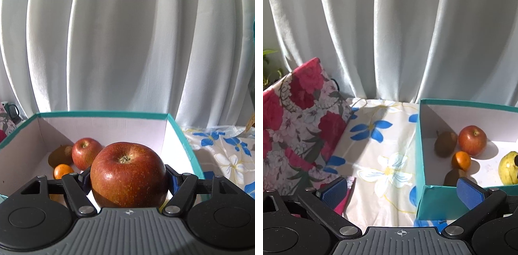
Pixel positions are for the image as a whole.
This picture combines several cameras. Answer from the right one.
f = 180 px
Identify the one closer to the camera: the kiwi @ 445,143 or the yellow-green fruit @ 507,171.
yellow-green fruit
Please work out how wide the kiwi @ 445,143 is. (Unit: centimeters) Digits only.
4.6
